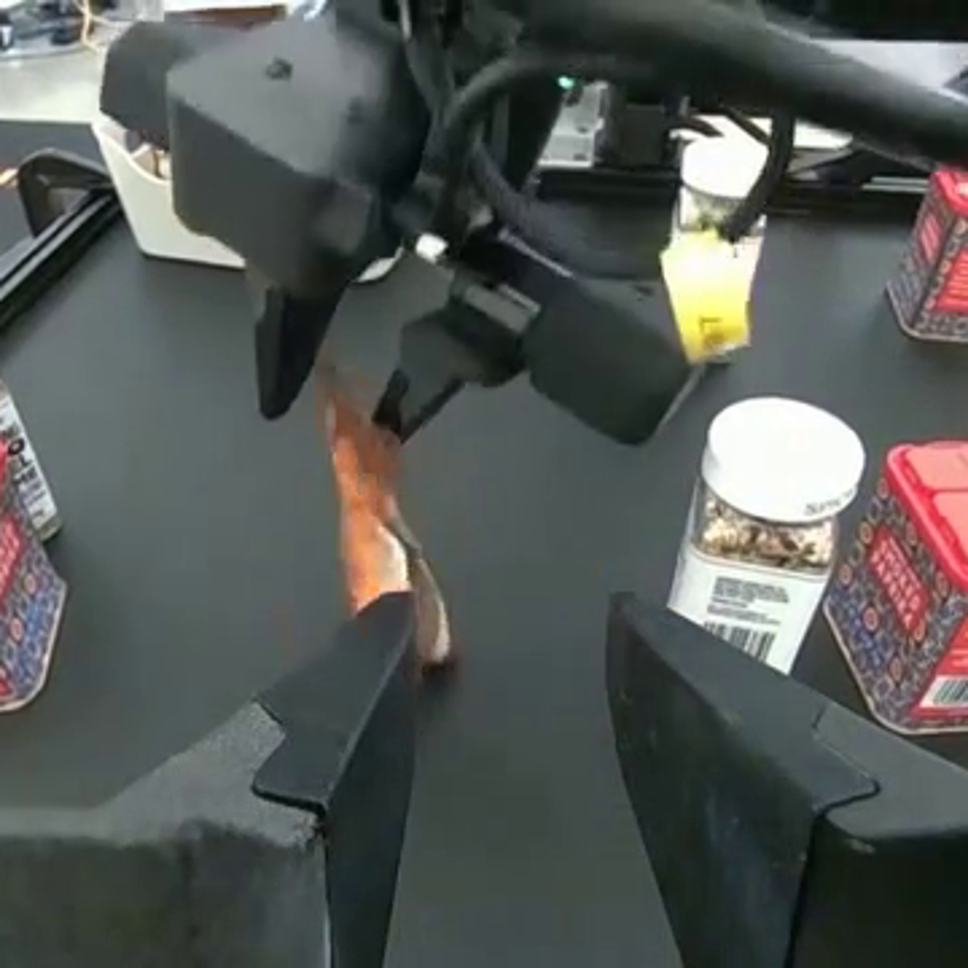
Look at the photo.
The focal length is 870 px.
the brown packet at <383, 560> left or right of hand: left
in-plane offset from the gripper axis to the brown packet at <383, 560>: left: 2.5 cm, then down: 6.0 cm
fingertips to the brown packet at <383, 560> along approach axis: 15.8 cm
